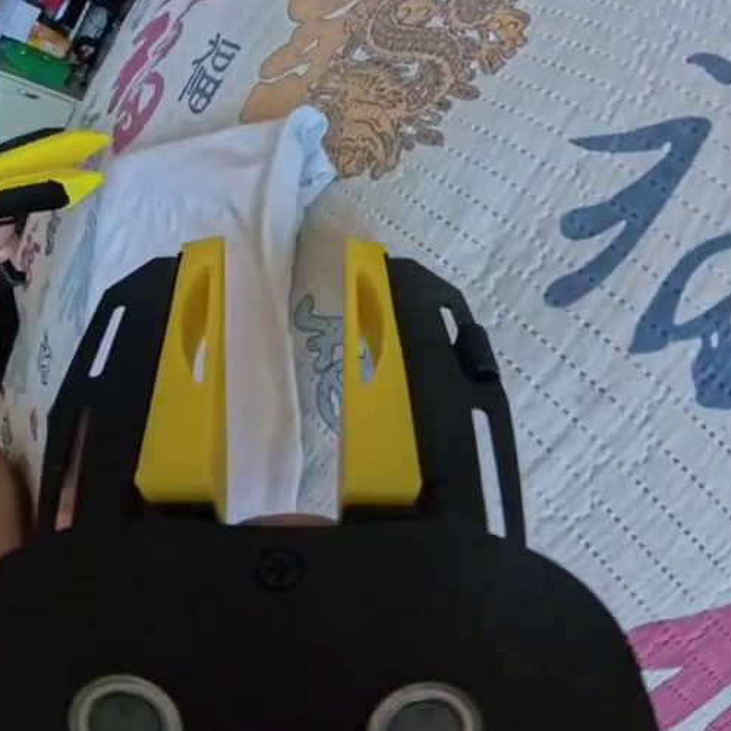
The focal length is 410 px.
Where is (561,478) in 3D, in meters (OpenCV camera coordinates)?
(0.075, 0.046, 0.152)

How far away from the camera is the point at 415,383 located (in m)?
0.082

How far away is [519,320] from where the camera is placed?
16.1 cm

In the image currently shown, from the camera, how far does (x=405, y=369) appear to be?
8.3cm

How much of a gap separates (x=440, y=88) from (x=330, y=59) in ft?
0.289

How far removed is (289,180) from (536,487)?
0.662 feet

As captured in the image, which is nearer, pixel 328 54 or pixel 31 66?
pixel 328 54

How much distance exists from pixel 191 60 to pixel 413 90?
0.263m

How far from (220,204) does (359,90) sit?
12.5 cm

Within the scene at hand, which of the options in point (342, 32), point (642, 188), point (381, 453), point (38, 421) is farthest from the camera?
point (38, 421)

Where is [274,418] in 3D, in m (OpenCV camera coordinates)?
(-0.049, 0.030, 0.228)

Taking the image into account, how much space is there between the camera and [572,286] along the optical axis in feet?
0.489

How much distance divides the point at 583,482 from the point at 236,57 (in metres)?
0.361

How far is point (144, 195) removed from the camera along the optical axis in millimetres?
317

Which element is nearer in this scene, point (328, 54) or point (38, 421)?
point (328, 54)

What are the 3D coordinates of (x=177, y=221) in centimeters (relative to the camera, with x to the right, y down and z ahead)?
(-14.7, -10.9, 28.4)

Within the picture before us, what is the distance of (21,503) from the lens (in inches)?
22.39

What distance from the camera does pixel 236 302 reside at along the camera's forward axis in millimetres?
243

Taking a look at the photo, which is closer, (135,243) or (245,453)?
(245,453)

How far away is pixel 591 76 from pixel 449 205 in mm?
87

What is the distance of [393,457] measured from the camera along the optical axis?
72mm

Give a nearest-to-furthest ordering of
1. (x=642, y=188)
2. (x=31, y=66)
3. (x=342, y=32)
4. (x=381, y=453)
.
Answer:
(x=381, y=453)
(x=642, y=188)
(x=342, y=32)
(x=31, y=66)

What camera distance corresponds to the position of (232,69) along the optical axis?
0.257 m
